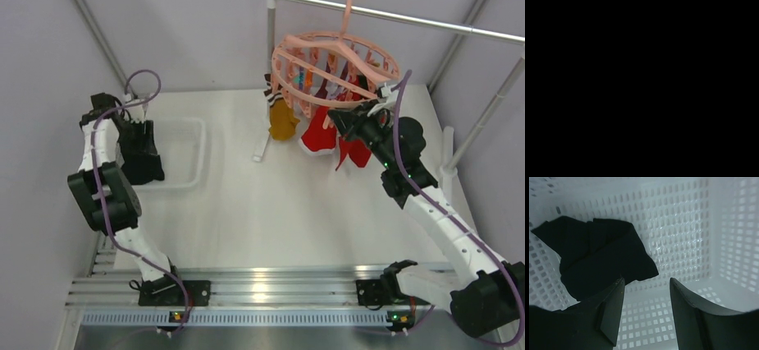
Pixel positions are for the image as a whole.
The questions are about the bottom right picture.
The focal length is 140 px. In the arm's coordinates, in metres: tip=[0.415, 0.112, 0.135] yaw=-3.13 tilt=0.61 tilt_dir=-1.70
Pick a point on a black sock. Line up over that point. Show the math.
Black sock: at (597, 260)
Where the gripper would land: (642, 259)
Gap right in the image ≈ -0.074 m
Gap up in the image ≈ 0.003 m
Image right, in the arm's axes = (cos(yaw), sin(yaw)) = (cos(-3.13), sin(-3.13)) = (-1.000, -0.012)
Image up, in the arm's axes = (-sin(yaw), cos(yaw)) = (0.012, -1.000)
Move = gap right × image right + gap up × image up = -0.074 × (-1.000, -0.012) + 0.003 × (0.012, -1.000) = (0.074, -0.002) m
Goal = tip + move = (0.415, 0.112) + (0.074, -0.002) = (0.489, 0.110) m
Length of the move = √(0.074² + (-0.002)²) = 0.074 m
Lined up already (within 0.02 m)? 0.074 ≥ 0.02, so no
